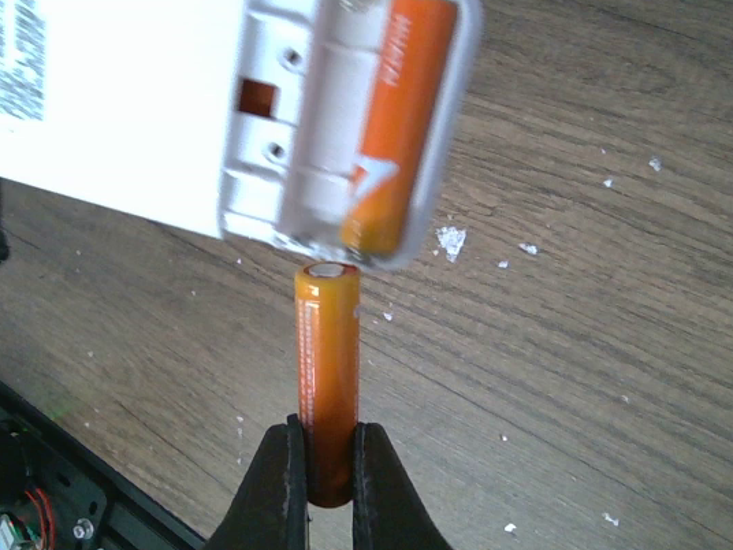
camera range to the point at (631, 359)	0.282 meters
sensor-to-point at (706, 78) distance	0.270 meters
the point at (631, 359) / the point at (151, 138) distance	0.266 meters
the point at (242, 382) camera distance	0.358 meters
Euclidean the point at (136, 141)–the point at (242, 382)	0.284 meters
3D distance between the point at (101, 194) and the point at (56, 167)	0.010 meters
